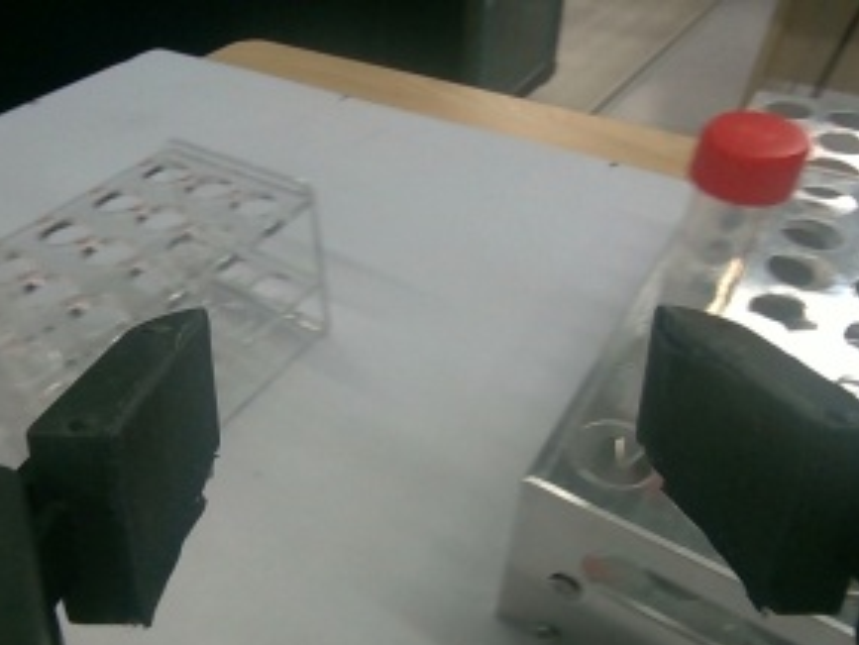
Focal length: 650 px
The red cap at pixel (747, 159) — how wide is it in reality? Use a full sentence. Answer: Measured across, the red cap at pixel (747, 159) comes to 2.0 centimeters.
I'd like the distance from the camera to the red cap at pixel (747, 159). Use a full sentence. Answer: The z-distance from the camera to the red cap at pixel (747, 159) is 12.6 centimeters.
